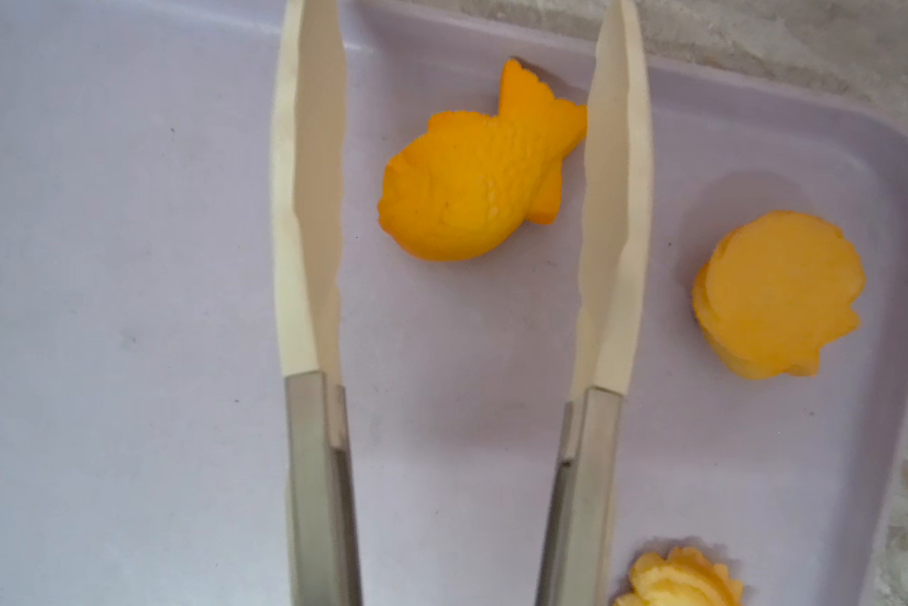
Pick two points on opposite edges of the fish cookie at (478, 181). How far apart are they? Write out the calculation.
Real size ≈ 5.5 cm
Opposite edges: (410, 253), (559, 98)
Size in pixels = √((559 - 410)² + (253 - 98)²) = 215 px
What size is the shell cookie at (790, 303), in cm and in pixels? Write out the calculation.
Real size ≈ 4.0 cm
Opposite edges: (721, 241), (832, 341)
Size in pixels = √((832 - 721)² + (341 - 241)²) = 149 px
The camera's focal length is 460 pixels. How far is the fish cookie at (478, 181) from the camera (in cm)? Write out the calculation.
Depth = focal length × real size / size in pixels = 460 × 5.5 / 215 = 11.8 cm
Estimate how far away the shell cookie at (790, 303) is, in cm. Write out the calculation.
Depth = focal length × real size / size in pixels = 460 × 4.0 / 149 = 12.3 cm
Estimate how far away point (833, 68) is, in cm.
13.6
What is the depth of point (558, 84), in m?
0.133
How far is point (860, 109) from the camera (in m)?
0.128
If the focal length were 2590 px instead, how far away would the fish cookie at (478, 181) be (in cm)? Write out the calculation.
Depth = focal length × real size / size in pixels = 2590 × 5.5 / 215 = 66.3 cm
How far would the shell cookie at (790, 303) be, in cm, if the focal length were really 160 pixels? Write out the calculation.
Depth = focal length × real size / size in pixels = 160 × 4.0 / 149 = 4.3 cm
